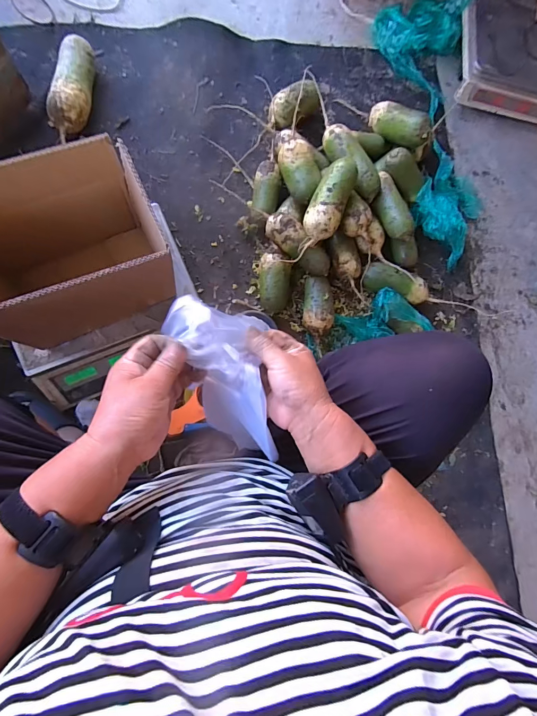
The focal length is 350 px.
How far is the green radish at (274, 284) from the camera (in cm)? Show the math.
Opposite edges: (276, 253), (269, 315)
Physical size: about 14.7 cm
Size in pixels = sqrt((276 - 269)^2 + (315 - 253)^2) = 62 px
Depth = focal length * physical size / size in pixels = 350 * 14.7 / 62 = 83.0 cm
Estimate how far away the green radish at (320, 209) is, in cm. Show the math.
Opposite edges: (343, 157), (298, 261)
Physical size: about 24.2 cm
Size in pixels = sqrt((343 - 298)^2 + (261 - 157)^2) = 113 px
Depth = focal length * physical size / size in pixels = 350 * 24.2 / 113 = 75.0 cm
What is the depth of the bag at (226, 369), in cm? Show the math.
Opposite edges: (177, 299), (275, 462)
Physical size: about 21.6 cm
Size in pixels = sqrt((275 - 177)^2 + (462 - 299)^2) = 190 px
Depth = focal length * physical size / size in pixels = 350 * 21.6 / 190 = 39.8 cm
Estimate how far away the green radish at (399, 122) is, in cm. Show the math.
Opposite edges: (369, 113), (430, 134)
Physical size: about 15.6 cm
Size in pixels = sqrt((430 - 369)^2 + (134 - 113)^2) = 65 px
Depth = focal length * physical size / size in pixels = 350 * 15.6 / 65 = 84.0 cm
